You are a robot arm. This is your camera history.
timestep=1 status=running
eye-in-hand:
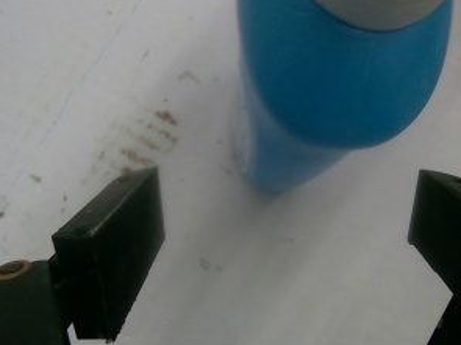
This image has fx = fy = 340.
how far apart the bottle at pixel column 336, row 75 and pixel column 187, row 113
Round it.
Looks like 0.18 metres.
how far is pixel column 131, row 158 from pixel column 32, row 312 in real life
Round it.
Close to 0.18 metres.
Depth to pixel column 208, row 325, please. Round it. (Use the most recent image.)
Its depth is about 0.23 metres.
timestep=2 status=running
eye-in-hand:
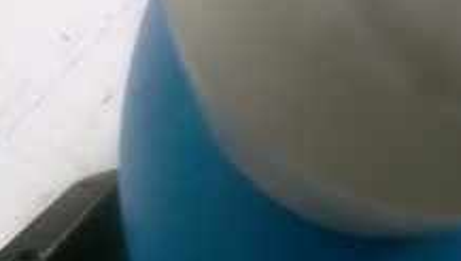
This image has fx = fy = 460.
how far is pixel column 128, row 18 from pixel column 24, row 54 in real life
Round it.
Estimated: 0.05 metres.
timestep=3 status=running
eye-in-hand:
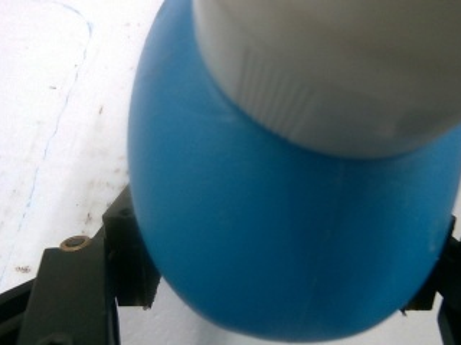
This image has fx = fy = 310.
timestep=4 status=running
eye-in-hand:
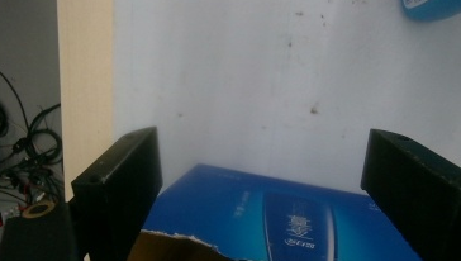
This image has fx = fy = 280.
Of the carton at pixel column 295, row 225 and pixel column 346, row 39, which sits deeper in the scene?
Farther: pixel column 346, row 39
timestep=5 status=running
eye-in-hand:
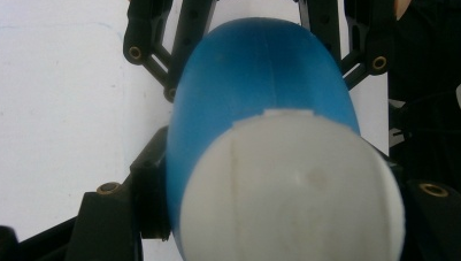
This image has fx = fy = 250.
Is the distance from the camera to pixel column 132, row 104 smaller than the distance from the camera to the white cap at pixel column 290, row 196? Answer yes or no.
no
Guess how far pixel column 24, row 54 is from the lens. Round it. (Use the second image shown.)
Depth: 0.24 metres.
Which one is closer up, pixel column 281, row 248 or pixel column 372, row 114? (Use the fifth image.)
Pretty sure it's pixel column 281, row 248.
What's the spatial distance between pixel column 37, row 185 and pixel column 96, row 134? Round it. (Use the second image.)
approx 0.04 metres
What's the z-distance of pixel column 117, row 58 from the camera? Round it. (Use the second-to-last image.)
It's about 0.34 metres away.
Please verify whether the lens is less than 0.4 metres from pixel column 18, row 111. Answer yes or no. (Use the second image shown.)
yes
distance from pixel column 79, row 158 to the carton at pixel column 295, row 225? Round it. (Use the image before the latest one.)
My estimate is 0.33 metres.
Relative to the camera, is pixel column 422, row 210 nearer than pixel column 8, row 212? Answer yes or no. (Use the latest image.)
yes
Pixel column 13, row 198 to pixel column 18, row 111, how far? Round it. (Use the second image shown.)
Estimated: 0.04 metres.
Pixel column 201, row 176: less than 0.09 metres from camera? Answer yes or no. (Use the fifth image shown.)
yes
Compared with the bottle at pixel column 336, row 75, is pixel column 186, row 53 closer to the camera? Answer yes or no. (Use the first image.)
no
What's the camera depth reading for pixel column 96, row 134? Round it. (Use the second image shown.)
It's 0.22 metres away.
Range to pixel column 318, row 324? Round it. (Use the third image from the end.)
0.07 metres or so.
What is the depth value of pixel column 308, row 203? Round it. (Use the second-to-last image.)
About 0.26 metres from the camera.
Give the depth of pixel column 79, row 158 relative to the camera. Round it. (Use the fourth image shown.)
Pixel column 79, row 158 sits about 0.40 metres away.
